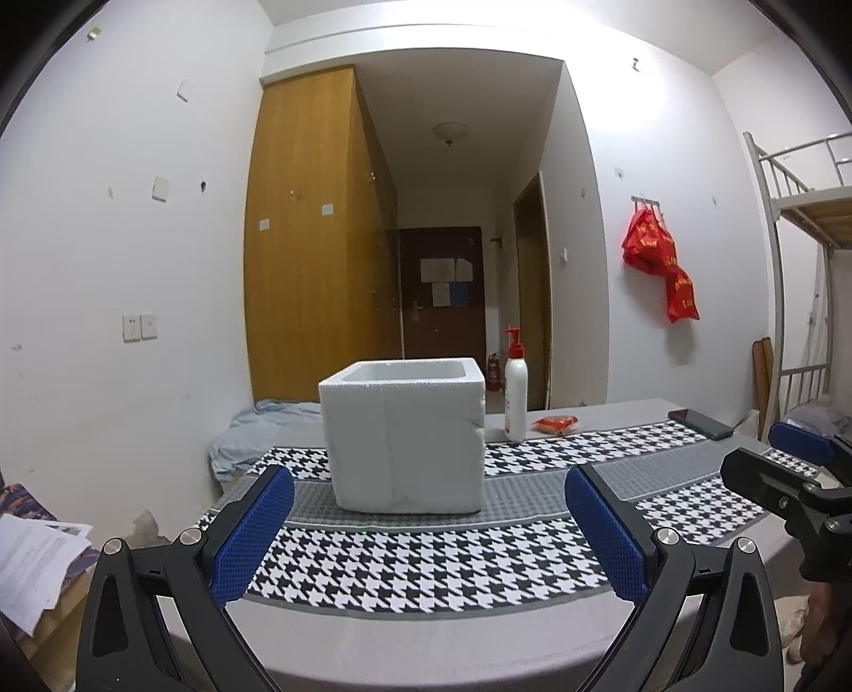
Query: If I put my fingers on the left side of the dark phone, from the camera's view, are they between the dark phone and the small orange-red packet at pixel (554, 423)?
Result: yes
Query: If the dark phone were pushed toward the right edge of the photo, would it get horizontally farther from the small orange-red packet at pixel (554, 423)?
Result: yes
Query: Is the light blue cloth at pixel (261, 426) most distant from the right or left edge of the photo?
Result: right
Query: After mirroring the image left-to-right, is the light blue cloth at pixel (261, 426) on the left or right side?
Result: right
